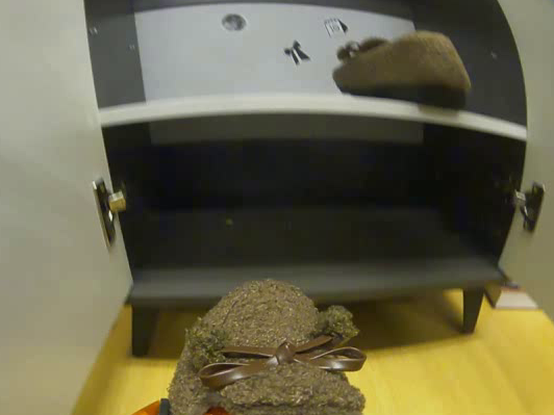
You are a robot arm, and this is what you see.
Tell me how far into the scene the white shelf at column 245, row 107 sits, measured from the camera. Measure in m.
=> 0.260 meters
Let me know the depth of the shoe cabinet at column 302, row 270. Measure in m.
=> 0.339 meters
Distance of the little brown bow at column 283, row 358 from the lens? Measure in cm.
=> 13.0 centimeters
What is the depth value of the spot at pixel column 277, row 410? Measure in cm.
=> 10.6 centimeters
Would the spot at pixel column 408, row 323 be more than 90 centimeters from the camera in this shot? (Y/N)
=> N
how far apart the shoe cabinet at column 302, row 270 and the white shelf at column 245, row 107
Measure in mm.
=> 190 millimeters
